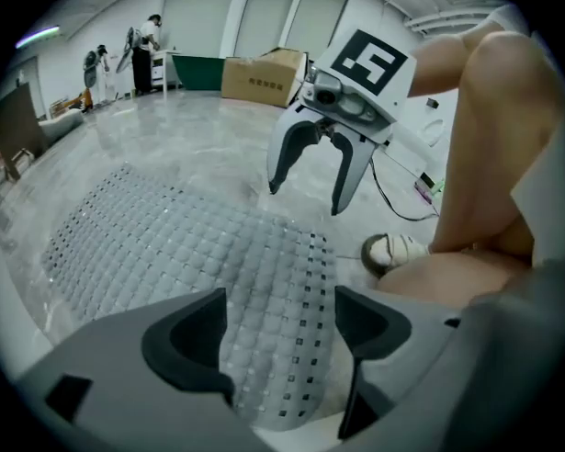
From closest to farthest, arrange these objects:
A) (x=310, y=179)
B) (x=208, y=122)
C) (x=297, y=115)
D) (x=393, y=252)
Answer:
1. (x=297, y=115)
2. (x=393, y=252)
3. (x=310, y=179)
4. (x=208, y=122)

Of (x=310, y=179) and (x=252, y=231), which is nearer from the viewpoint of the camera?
(x=252, y=231)

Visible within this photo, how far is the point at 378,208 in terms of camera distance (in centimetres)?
46.5

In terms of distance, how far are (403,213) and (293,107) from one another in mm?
661

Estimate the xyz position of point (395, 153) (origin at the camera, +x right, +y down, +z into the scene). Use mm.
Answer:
(1325, -843, 1242)

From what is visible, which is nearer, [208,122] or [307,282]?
[307,282]

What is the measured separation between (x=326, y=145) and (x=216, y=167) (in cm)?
64.6

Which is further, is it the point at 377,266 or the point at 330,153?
the point at 330,153

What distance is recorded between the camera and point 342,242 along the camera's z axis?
31.3 centimetres

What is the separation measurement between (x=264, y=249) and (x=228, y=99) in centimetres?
166.0

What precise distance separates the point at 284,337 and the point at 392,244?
11.62 inches

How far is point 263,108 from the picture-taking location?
1.009m

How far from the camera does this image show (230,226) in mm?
265

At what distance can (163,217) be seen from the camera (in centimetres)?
23.4

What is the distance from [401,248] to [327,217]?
19.5 centimetres

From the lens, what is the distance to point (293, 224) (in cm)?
30.6

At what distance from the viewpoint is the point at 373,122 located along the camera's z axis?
12.2 cm

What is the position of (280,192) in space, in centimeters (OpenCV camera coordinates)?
(-0.5, -8.9, 36.2)

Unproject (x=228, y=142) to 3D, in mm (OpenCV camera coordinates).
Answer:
(-209, -320, 466)

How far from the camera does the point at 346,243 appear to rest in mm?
315

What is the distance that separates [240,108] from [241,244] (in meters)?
1.154

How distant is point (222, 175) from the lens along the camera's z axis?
1.144 feet

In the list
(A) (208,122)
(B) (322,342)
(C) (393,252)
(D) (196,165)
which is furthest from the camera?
(A) (208,122)
